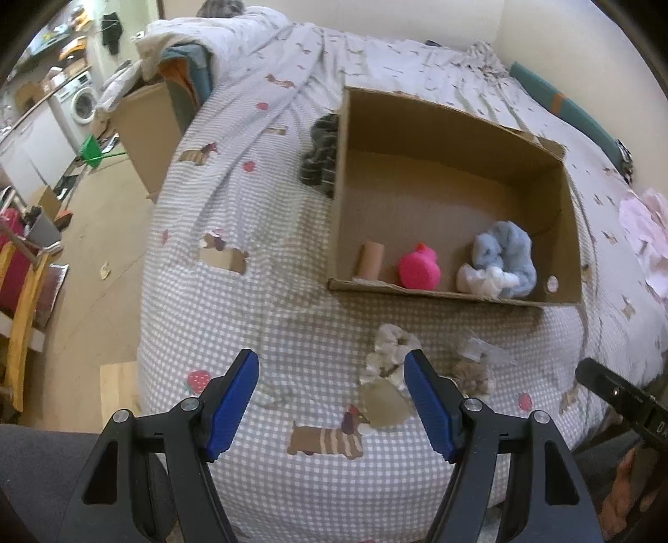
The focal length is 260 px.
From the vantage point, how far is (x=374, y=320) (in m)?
0.237

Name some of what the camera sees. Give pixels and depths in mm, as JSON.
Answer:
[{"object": "bed", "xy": [267, 301], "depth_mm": 239}]

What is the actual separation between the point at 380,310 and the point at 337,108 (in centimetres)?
46.0

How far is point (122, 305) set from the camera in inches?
29.35

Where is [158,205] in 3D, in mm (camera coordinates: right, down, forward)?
(-279, -128, 333)

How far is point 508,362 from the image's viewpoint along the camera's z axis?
224 millimetres

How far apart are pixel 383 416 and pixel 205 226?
0.285m

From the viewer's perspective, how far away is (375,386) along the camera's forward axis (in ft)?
0.680

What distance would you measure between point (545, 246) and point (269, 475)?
15.70 inches

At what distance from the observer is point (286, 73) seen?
0.461 meters

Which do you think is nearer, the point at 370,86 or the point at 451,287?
the point at 451,287

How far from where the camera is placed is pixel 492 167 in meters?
0.267

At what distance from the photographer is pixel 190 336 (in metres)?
0.222

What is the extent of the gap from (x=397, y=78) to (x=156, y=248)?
2.483ft

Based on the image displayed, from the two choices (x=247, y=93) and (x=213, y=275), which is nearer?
(x=213, y=275)

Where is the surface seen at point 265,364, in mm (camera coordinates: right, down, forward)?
(-59, 71, 218)

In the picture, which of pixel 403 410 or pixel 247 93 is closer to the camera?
pixel 403 410

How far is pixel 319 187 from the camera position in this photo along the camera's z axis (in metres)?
0.334
